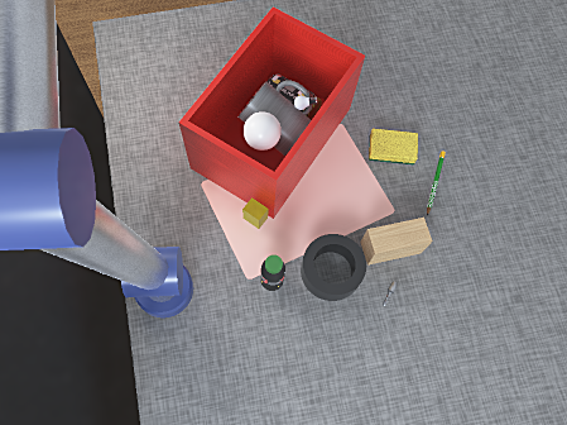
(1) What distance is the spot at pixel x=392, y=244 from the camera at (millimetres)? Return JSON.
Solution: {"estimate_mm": 953}
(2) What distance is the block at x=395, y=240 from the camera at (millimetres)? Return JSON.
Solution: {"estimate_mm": 956}
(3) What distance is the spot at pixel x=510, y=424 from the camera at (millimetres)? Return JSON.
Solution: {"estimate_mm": 908}
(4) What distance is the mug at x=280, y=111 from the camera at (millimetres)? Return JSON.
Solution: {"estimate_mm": 970}
